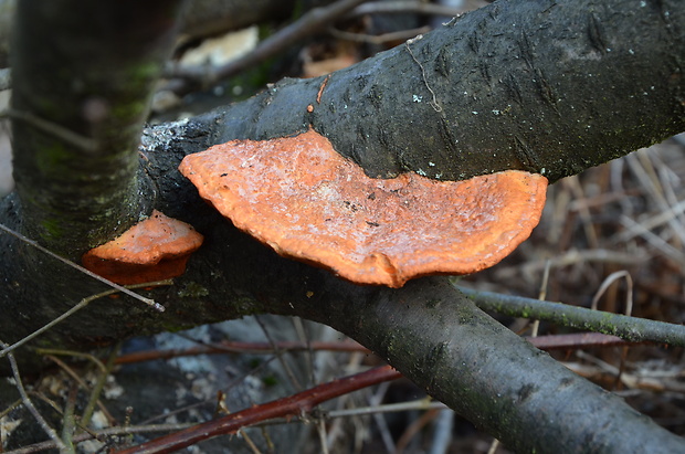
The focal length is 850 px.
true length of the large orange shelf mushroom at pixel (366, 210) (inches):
3.5
